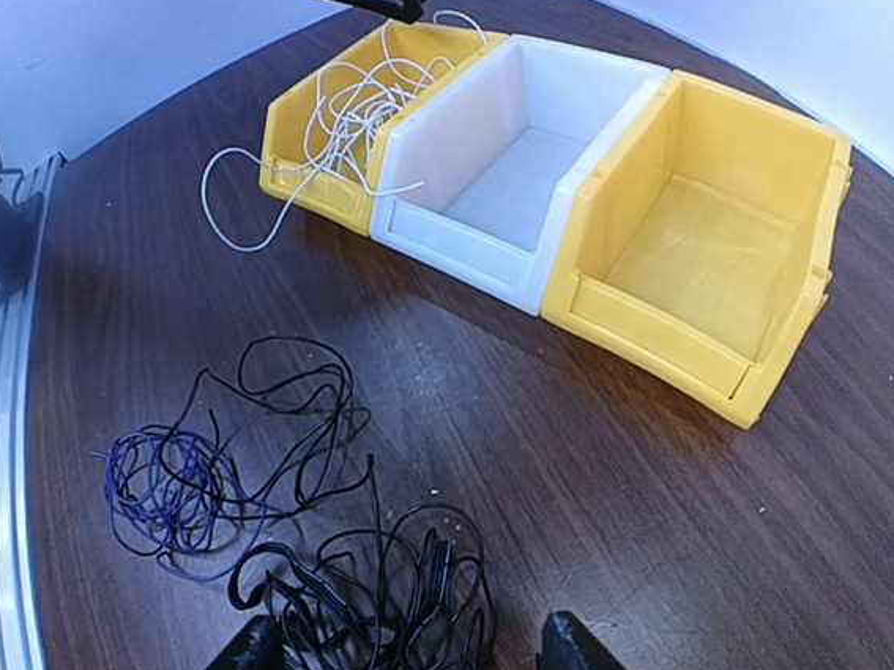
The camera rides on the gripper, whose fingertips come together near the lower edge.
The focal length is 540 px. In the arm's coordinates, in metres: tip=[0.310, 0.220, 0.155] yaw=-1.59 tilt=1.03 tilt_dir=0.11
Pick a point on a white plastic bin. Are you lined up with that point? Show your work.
White plastic bin: pixel (459, 243)
Where the gripper would land, going straight down: (483, 663)
Gap right in the picture ≈ 0.008 m, ignoring height (the point only appears left of the landing spot because of the viewpoint)
Gap up in the picture ≈ 0.206 m
Picture right, in the arm's axes = (cos(yaw), sin(yaw)) = (cos(-1.59), sin(-1.59)) = (-0.019, -1.000)
Picture up, in the arm's axes = (-sin(yaw), cos(yaw)) = (1.000, -0.019)
Move = gap right · picture right + gap up · picture up = 0.008 · (-0.019, -1.000) + 0.206 · (1.000, -0.019) = (0.206, -0.012) m
Goal = tip + move = (0.310, 0.220) + (0.206, -0.012) = (0.516, 0.208) m
Distance to move = √(0.206² + (-0.012)²) = 0.206 m
Lined up (within 0.02 m)? 0.206 ≥ 0.02, so no
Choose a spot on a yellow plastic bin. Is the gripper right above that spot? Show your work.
Yellow plastic bin: pixel (338, 202)
Where the gripper would land, going straight down: (483, 663)
Gap right in the picture ≈ -0.067 m
Gap up in the picture ≈ 0.268 m
Picture right, in the arm's axes = (cos(yaw), sin(yaw)) = (cos(-1.59), sin(-1.59)) = (-0.019, -1.000)
Picture up, in the arm's axes = (-sin(yaw), cos(yaw)) = (1.000, -0.019)
Move = gap right · picture right + gap up · picture up = -0.067 · (-0.019, -1.000) + 0.268 · (1.000, -0.019) = (0.269, 0.062) m
Goal = tip + move = (0.310, 0.220) + (0.269, 0.062) = (0.579, 0.282) m
Distance to move = √(0.269² + 0.062²) = 0.276 m
Lined up (within 0.02 m)? 0.276 ≥ 0.02, so no
